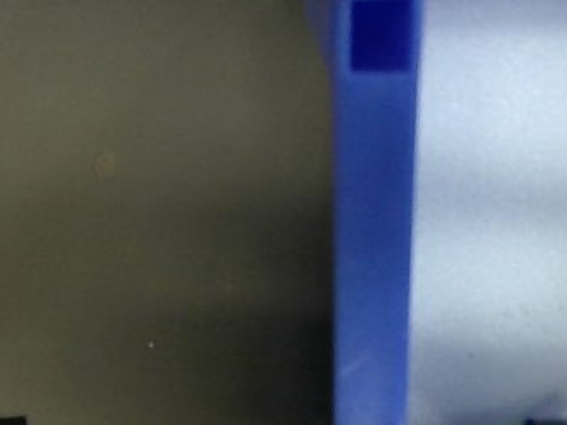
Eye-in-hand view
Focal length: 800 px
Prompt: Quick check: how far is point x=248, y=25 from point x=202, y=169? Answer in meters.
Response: 0.042 m

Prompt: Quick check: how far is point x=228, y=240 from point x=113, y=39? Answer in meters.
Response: 0.065 m

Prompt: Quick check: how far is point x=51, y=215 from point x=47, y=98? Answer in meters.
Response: 0.035 m

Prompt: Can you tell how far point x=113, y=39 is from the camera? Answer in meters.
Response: 0.208 m

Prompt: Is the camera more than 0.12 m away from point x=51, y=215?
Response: yes

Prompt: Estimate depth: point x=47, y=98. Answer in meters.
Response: 0.213 m

